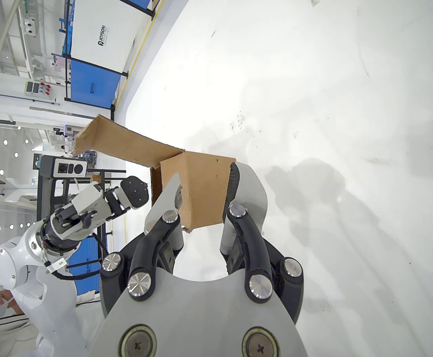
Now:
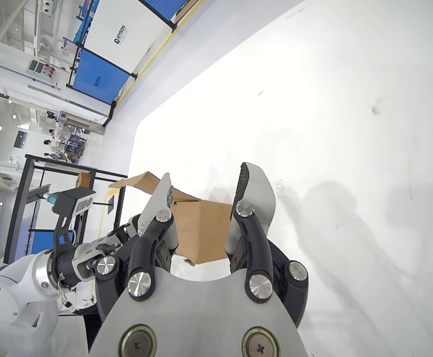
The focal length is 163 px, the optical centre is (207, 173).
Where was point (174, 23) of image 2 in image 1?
[152, 10]
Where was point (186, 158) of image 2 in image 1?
[165, 126]
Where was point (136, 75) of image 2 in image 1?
[127, 73]
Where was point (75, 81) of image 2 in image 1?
[72, 93]
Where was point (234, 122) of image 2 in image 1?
[196, 72]
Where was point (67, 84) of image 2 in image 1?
[65, 98]
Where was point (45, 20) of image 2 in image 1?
[32, 42]
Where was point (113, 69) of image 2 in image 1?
[104, 73]
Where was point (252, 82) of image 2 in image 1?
[206, 24]
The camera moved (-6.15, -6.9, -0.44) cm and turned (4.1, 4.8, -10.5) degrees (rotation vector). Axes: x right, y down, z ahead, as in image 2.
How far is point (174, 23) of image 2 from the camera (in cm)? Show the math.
Match in image 1: (152, 10)
Lens distortion: too large to triangulate
Depth by eye ~ 226.0 cm
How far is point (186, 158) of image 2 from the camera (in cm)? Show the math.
Match in image 1: (165, 126)
Lens distortion: small
Corrected for the turn = (165, 126) rotated by (-4.1, -4.8, 10.5) degrees = (159, 129)
Disparity in y = 129 - 158 = -29 px
Pixels from centre = 129 - 173 = -44 px
Depth = (focal length * move down - pixels from centre * move ahead) / disparity = (163 * (-6.9) - (-44) * (-0.44)) / (-29) = (-1124.7 - 19.36) / (-29) = -1144.06 / (-29) = 39.5 cm
